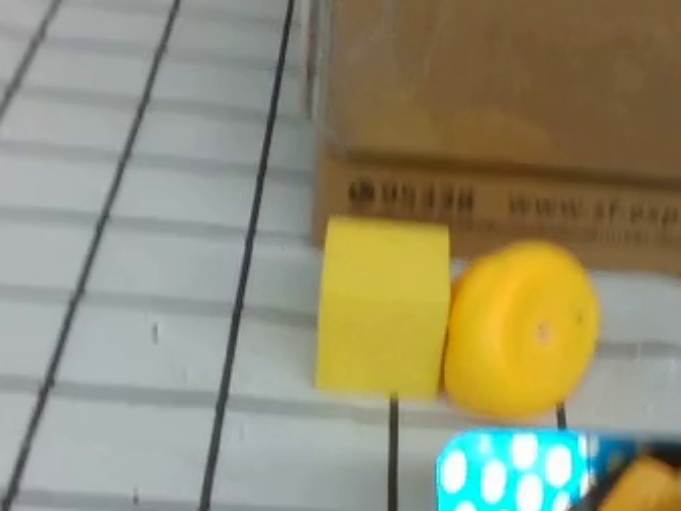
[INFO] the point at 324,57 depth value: 36.2 centimetres.
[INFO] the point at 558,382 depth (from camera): 34.3 centimetres.
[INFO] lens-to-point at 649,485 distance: 27.2 centimetres.
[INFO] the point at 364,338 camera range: 34.0 centimetres.
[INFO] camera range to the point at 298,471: 32.6 centimetres.
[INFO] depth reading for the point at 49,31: 51.9 centimetres.
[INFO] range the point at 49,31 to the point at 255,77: 9.0 centimetres.
